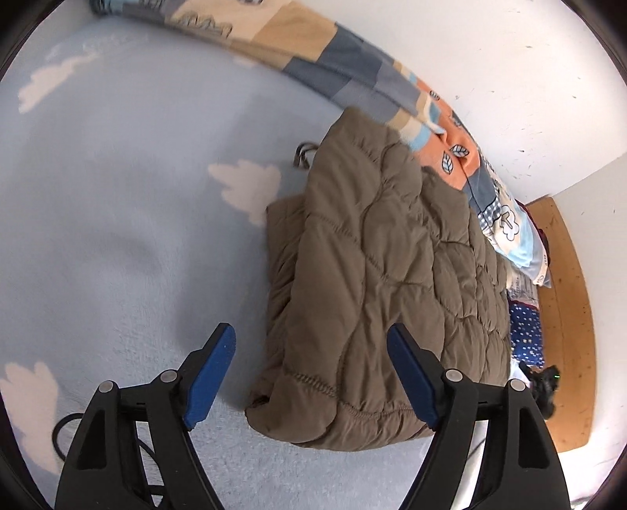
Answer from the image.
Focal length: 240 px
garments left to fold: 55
Q1. Please determine how far apart the light blue cloud-print bedsheet seen at <118, 235> and the brown quilted jacket seen at <372, 267> are.
A1. Approx. 192 mm.

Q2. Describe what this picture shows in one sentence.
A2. A two-fingered gripper with blue pads is over a bed, where a brown quilted garment lies on a light blue sheet with pale cloud shapes, beside a colourful patterned cloth along a white wall.

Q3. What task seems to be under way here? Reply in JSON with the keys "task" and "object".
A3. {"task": "folding or picking up a garment on a bed", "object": "brown quilted garment"}

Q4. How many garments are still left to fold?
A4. There are 55 garments left to fold.

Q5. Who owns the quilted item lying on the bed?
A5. The photo can't tell me who owns it.

